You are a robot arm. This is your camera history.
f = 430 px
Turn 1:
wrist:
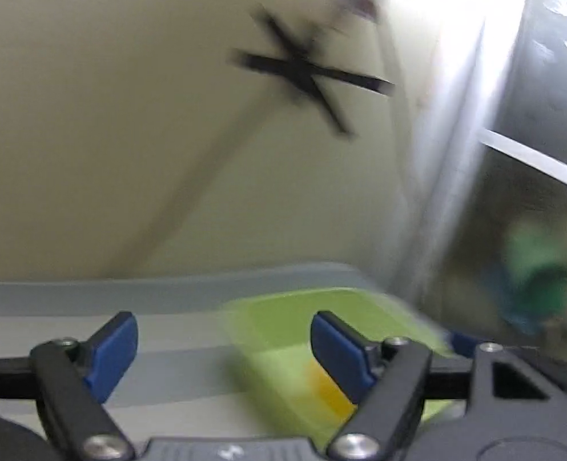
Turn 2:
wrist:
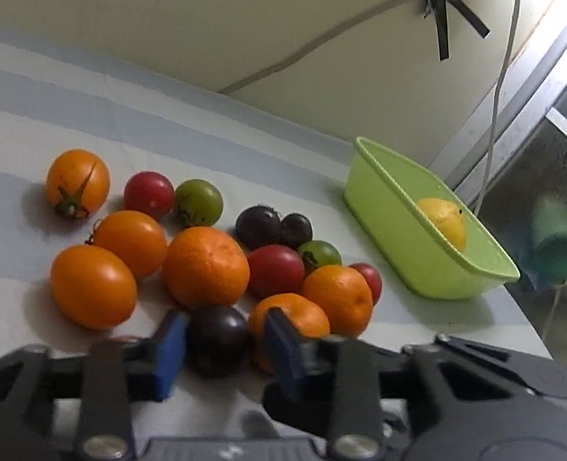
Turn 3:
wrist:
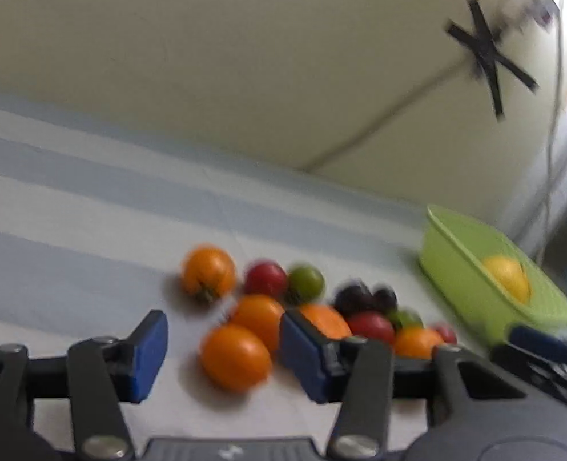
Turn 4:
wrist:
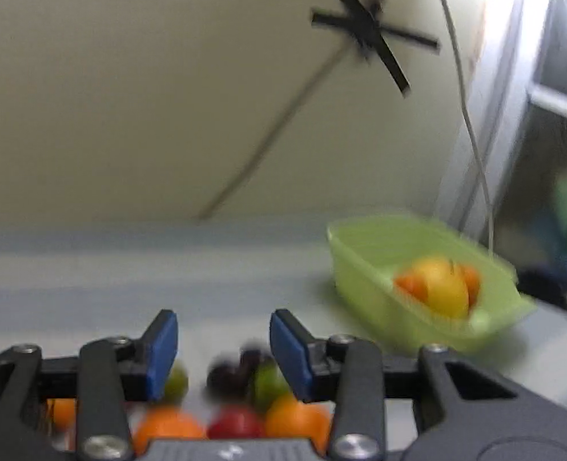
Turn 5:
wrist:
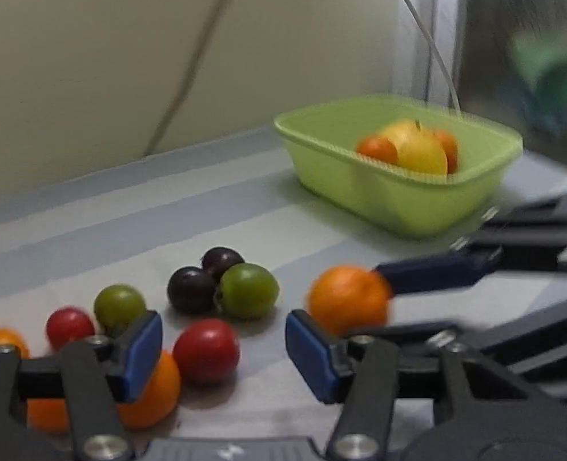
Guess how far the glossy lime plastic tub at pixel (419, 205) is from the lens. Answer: 26.5 centimeters
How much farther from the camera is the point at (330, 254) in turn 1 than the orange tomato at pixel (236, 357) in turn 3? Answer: 46.4 centimeters
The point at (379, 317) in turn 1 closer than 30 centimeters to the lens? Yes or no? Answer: no
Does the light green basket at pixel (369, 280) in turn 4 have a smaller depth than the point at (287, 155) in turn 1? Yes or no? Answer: yes
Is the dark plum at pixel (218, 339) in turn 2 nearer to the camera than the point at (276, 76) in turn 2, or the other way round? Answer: the dark plum at pixel (218, 339) in turn 2
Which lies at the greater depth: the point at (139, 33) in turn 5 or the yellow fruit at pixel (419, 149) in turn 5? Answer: the point at (139, 33) in turn 5
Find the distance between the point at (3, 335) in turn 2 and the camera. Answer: 11.9 centimeters
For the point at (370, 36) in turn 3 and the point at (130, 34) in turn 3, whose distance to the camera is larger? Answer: the point at (370, 36) in turn 3
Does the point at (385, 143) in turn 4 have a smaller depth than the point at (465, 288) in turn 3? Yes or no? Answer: no
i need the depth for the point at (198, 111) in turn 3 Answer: 45.0 centimeters
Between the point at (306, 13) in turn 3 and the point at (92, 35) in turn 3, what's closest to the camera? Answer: the point at (92, 35) in turn 3
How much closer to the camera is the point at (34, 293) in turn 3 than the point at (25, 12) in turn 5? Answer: 12.1 centimeters
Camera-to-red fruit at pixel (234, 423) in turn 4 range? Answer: 20.3 centimeters
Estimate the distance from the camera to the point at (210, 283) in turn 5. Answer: 21.7 centimeters
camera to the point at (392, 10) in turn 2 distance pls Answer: 47.8 centimeters
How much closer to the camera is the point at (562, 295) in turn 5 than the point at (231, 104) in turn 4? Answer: 21.6 centimeters
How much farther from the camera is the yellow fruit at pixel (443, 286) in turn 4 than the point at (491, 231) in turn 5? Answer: 15.3 centimeters
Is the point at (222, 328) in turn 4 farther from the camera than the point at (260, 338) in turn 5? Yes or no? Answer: yes
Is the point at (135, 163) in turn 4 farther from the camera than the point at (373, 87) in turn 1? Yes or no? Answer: no
